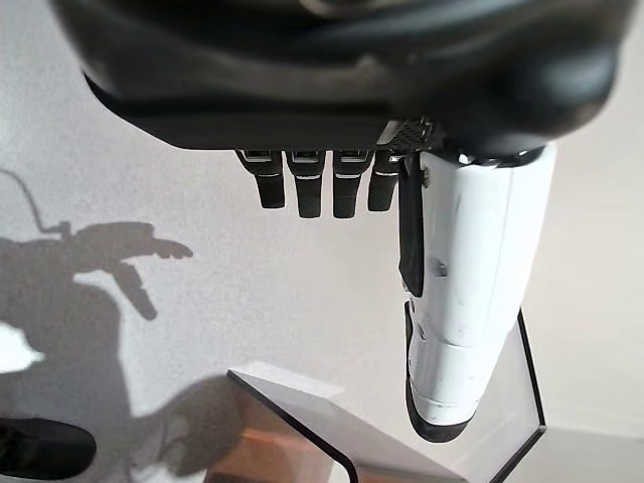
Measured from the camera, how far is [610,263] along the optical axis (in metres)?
1.13

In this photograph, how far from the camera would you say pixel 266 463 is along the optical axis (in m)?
0.62

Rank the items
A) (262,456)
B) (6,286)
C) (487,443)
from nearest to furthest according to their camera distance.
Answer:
(6,286) → (262,456) → (487,443)

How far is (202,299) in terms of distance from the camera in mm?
588

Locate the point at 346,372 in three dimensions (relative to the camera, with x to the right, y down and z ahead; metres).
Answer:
(0.039, 0.330, 0.795)

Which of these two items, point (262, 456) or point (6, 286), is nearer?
point (6, 286)

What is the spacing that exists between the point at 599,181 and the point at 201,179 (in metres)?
1.24

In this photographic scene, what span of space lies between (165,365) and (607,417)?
5.339 feet

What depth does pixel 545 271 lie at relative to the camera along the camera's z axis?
1302 mm

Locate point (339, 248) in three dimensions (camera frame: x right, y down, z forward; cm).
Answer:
(2.3, 2.7, 84.4)

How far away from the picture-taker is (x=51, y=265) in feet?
1.49

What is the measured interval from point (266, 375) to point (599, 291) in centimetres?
123.1

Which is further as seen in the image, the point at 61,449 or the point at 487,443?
the point at 487,443

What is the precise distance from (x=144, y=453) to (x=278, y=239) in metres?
0.43

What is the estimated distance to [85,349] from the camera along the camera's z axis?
1.521 ft

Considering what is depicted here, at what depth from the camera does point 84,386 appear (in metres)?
0.46

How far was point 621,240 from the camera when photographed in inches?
42.92

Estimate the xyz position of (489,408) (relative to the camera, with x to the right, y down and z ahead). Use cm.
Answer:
(58.5, 62.8, 119.9)

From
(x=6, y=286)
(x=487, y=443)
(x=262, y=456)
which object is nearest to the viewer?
(x=6, y=286)

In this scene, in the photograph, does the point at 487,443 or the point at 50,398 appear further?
the point at 487,443

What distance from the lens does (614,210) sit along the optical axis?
1.08 m

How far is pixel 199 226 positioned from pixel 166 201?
0.231 ft

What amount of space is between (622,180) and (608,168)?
0.06 m
